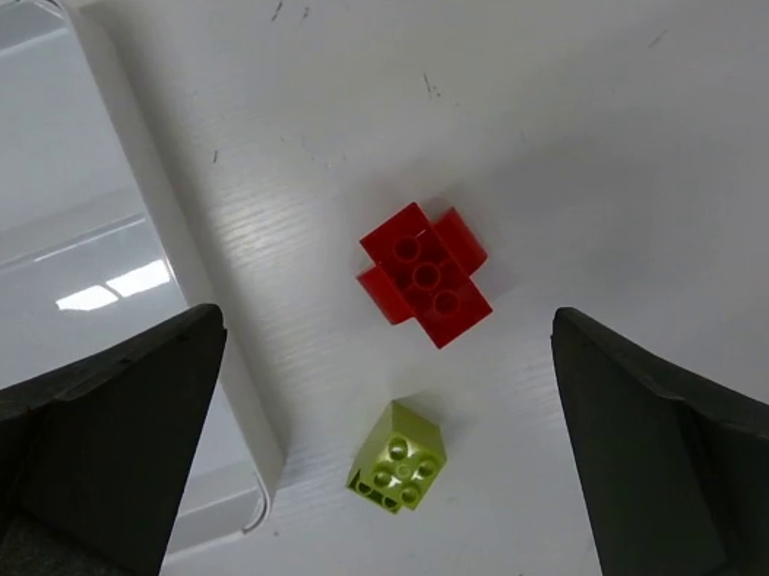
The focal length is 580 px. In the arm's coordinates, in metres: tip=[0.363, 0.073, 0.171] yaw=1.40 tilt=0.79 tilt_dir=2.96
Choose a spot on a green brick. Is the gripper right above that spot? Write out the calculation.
Green brick: pixel (402, 455)
Where the gripper would land: (394, 267)
Gap right in the image ≈ 0.004 m
Gap up in the image ≈ -0.092 m
Image right, in the arm's axes = (cos(yaw), sin(yaw)) = (cos(1.40), sin(1.40)) = (0.170, 0.985)
Image up, in the arm's axes = (-sin(yaw), cos(yaw)) = (-0.985, 0.170)
Move = gap right × image right + gap up × image up = 0.004 × (0.170, 0.985) + (-0.092) × (-0.985, 0.170) = (0.091, -0.012) m
Target = tip + move = (0.363, 0.073) + (0.091, -0.012) = (0.454, 0.061) m
Length of the move = √(0.091² + (-0.012)²) = 0.092 m
Lined up (within 0.02 m)? 0.092 ≥ 0.02, so no
